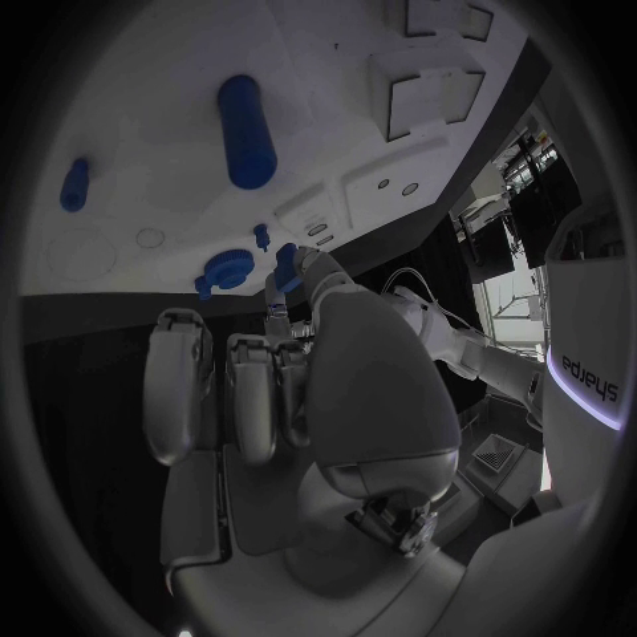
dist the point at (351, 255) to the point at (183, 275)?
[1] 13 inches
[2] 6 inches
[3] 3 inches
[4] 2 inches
[1] 13 inches
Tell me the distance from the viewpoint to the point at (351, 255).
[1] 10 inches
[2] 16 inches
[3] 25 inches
[2] 16 inches
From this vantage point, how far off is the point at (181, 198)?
3 inches.
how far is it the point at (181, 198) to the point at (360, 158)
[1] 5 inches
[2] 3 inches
[1] 5 inches
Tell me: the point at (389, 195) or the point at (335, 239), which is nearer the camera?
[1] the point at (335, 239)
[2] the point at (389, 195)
[2] the point at (389, 195)
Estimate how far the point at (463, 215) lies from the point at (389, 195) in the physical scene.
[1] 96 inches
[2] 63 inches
[2] 63 inches
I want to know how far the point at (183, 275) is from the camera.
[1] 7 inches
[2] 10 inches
[1] 7 inches
